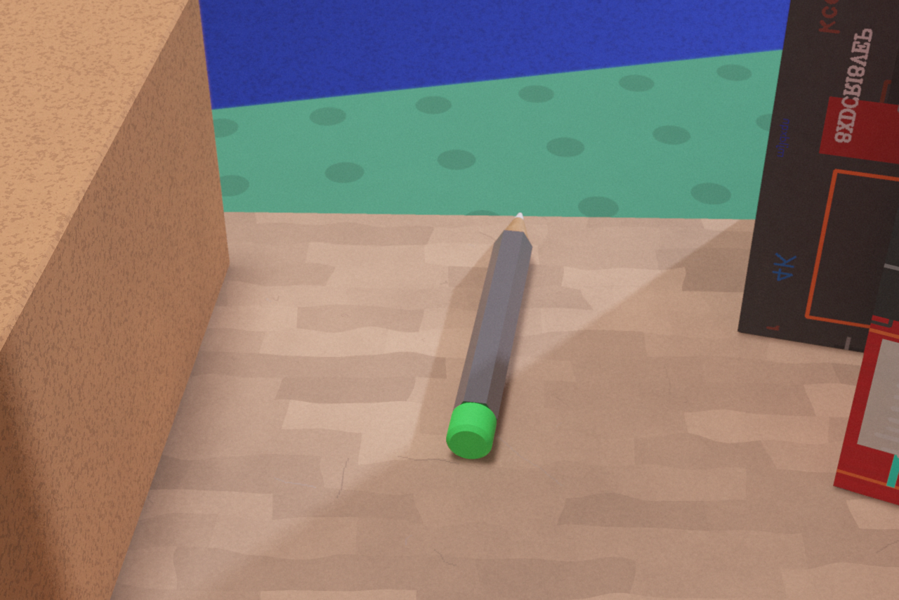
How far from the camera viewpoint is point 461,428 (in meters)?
0.30

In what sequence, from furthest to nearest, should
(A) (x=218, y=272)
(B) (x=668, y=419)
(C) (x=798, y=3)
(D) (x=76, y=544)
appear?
(A) (x=218, y=272)
(B) (x=668, y=419)
(C) (x=798, y=3)
(D) (x=76, y=544)

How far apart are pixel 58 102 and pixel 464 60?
1537 mm

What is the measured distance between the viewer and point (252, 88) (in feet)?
5.65

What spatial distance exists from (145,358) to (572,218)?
137 mm

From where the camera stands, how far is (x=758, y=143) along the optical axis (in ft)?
1.36

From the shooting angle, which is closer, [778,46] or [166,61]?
[166,61]

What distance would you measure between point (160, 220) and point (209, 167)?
4.3cm

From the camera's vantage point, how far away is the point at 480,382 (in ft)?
1.02

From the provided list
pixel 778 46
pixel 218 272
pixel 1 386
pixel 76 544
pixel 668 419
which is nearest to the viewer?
pixel 1 386

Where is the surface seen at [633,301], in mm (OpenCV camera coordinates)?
(46, 0, 349)

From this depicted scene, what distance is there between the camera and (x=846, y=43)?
288 mm

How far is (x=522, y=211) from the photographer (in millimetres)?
386

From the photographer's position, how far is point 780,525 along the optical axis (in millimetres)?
288

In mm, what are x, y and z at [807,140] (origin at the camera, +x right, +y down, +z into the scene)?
(78, -35, 303)

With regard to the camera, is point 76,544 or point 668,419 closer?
point 76,544

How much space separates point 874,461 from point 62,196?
170mm

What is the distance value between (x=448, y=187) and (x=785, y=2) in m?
1.64

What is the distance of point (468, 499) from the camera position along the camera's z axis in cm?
29.4

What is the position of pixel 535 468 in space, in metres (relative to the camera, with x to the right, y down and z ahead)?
(0.019, 0.037, 0.302)

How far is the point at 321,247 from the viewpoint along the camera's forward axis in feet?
1.21
